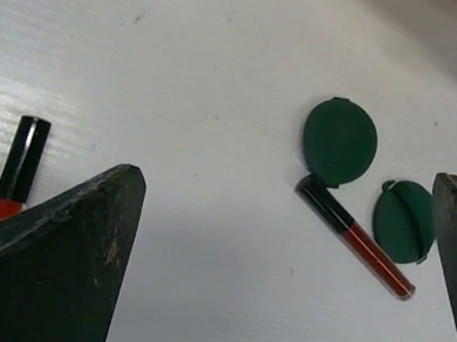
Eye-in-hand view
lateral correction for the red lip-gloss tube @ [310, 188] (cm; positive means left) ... -0.8
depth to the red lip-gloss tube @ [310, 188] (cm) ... 31.1
